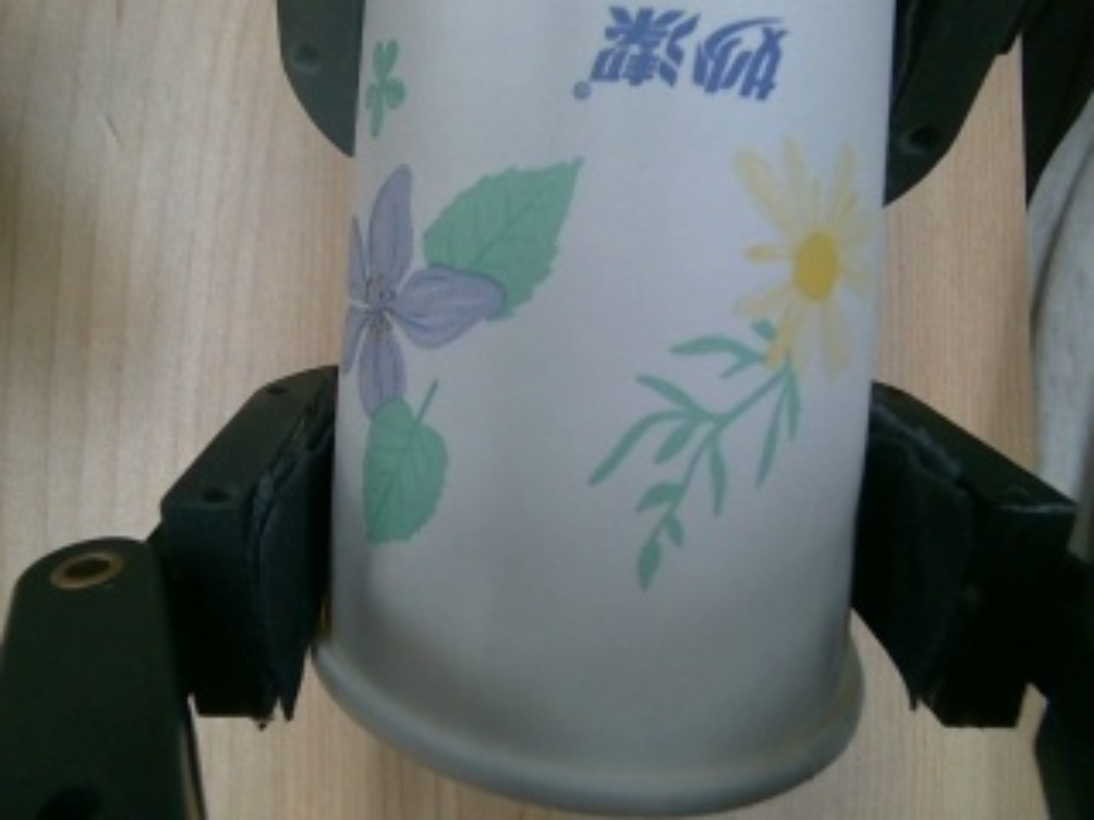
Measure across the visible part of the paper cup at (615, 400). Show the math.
True size ≈ 4.8 cm
Opposite edges: (342, 387), (868, 412)
Size in pixels = √((868 − 342)² + (412 − 387)²) = 527 px
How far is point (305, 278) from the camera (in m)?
0.151
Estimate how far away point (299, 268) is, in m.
0.151
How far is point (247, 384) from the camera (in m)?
0.148
